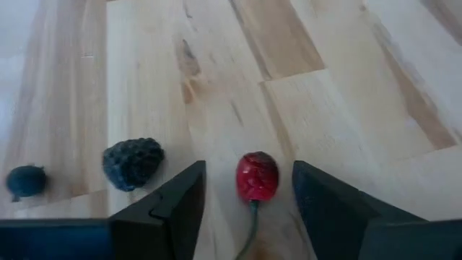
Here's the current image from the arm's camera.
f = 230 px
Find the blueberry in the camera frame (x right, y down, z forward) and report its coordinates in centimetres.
(-9.5, 2.2, 10.6)
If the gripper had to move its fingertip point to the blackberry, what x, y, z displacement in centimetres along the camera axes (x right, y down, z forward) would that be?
(-5.3, -0.6, -0.9)
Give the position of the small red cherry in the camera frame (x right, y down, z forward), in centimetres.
(1.0, 1.8, 9.6)
